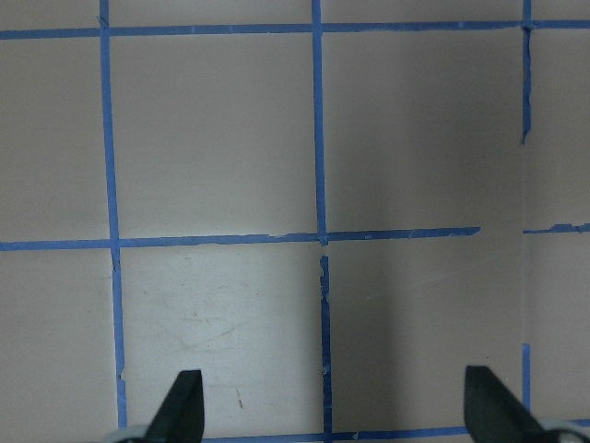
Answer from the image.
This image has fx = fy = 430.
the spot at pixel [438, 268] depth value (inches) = 20.1
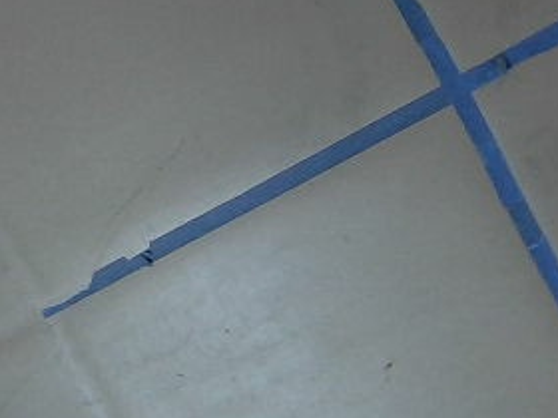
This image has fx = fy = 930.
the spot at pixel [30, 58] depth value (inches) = 18.6
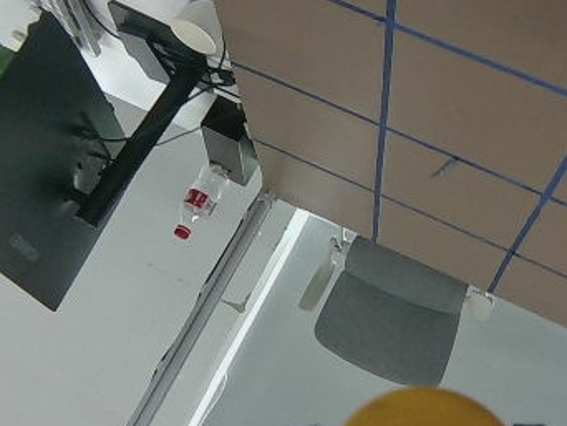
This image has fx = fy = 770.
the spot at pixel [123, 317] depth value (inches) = 103.3
